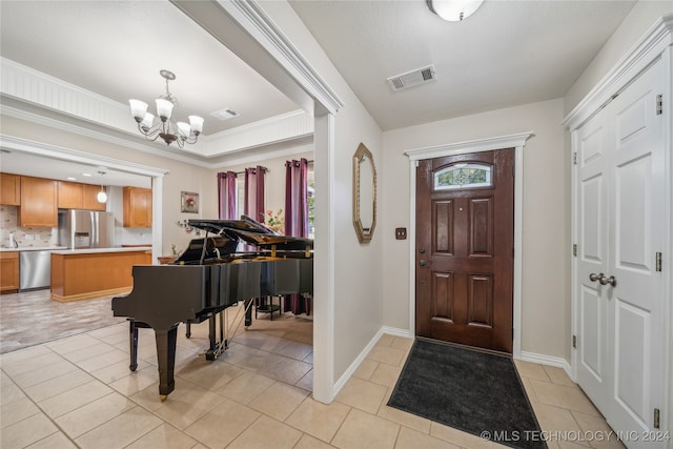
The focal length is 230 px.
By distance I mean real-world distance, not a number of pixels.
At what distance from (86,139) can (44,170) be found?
2.86 meters

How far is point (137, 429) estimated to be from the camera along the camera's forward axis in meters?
1.47

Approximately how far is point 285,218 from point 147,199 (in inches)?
201

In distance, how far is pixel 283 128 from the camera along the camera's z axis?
339cm

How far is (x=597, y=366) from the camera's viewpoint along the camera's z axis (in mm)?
1645

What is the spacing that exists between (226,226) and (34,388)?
195 cm

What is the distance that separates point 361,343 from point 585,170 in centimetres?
241

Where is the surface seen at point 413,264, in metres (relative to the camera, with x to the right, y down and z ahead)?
(0.93, 0.48, 2.81)

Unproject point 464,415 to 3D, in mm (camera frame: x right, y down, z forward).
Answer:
(884, 1324, 1607)

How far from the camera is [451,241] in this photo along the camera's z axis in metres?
2.64

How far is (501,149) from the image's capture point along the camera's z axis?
7.99 ft

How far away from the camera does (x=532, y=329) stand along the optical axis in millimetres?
2330

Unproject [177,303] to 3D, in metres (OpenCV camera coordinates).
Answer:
(-1.12, 0.56, 1.64)

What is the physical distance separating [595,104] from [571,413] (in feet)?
7.22

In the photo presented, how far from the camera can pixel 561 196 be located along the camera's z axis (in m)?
2.23

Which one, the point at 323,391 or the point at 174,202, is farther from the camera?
the point at 174,202

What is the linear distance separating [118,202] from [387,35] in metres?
7.93

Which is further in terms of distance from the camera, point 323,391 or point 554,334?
point 554,334

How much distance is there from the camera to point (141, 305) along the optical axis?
1709 millimetres

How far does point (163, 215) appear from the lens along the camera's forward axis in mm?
3920

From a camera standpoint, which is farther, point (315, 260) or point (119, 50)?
point (119, 50)

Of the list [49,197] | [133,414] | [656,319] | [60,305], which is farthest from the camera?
[49,197]

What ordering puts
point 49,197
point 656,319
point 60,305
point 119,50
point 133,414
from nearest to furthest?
point 656,319 < point 133,414 < point 119,50 < point 60,305 < point 49,197
